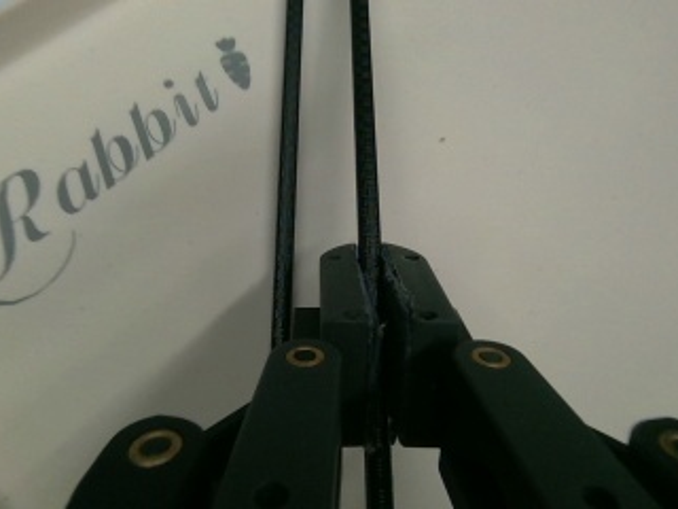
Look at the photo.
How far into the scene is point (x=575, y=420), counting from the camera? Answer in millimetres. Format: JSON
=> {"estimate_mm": 57}
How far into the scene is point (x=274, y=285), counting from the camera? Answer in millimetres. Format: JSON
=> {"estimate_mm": 127}
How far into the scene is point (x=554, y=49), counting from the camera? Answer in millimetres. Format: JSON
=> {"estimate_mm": 168}
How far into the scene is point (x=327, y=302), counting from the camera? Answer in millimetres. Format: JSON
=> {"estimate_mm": 81}
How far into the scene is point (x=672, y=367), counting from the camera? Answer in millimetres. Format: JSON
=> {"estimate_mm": 136}
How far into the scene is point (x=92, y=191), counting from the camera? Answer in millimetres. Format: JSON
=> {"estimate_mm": 128}
